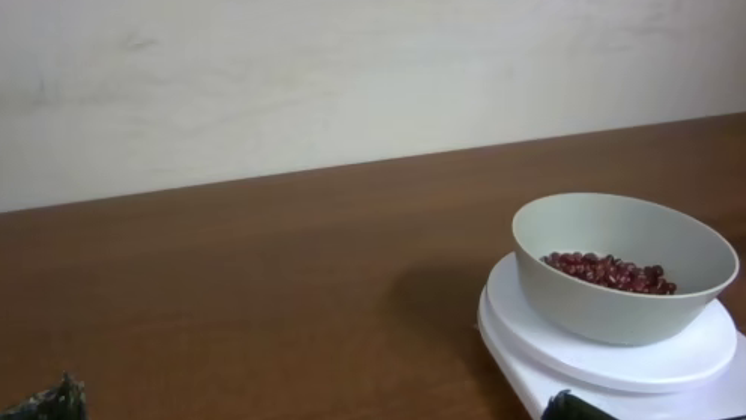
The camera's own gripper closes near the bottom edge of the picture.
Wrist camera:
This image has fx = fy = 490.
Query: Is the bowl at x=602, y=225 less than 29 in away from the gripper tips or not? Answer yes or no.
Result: Yes.
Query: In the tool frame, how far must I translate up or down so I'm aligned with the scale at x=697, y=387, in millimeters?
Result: 118 down
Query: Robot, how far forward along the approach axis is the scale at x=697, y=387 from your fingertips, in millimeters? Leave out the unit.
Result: 136
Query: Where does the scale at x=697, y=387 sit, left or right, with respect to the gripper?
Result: right
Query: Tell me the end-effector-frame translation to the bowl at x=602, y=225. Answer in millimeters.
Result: 199 right, then 68 down, then 244 forward
